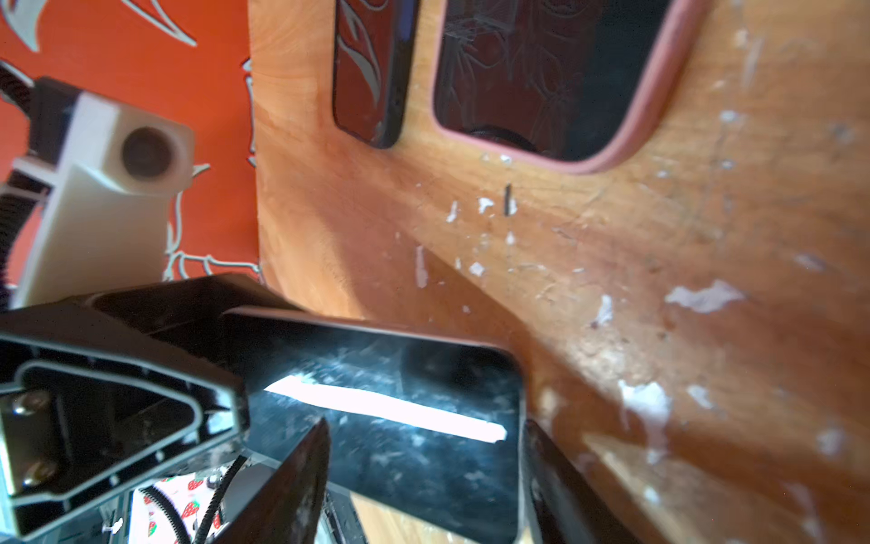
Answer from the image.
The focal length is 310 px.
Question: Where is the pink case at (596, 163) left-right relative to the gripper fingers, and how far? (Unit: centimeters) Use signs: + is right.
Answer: 4.0

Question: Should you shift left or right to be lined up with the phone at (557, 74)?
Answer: right

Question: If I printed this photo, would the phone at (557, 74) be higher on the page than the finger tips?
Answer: yes

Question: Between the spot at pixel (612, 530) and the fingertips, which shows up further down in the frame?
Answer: the spot at pixel (612, 530)

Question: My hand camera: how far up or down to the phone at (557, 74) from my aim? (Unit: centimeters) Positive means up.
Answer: 9.3

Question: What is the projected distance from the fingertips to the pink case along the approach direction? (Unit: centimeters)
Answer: 0.9

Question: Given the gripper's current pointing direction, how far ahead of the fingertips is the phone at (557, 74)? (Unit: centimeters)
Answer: 2.3

